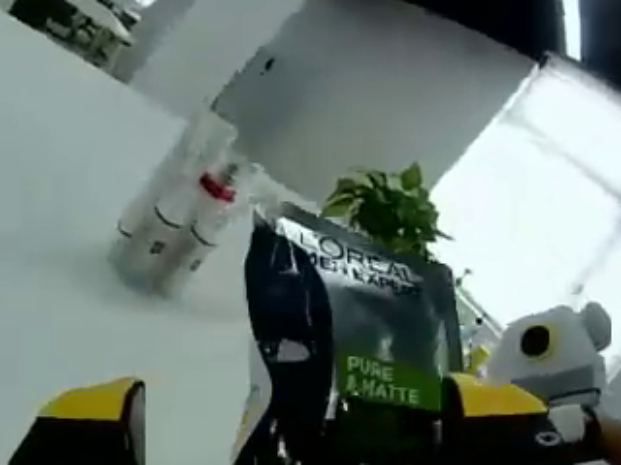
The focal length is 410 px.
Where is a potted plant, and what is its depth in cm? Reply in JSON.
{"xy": [387, 214], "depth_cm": 114.6}
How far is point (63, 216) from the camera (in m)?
0.39
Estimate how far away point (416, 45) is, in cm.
303.7
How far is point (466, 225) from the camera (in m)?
2.43
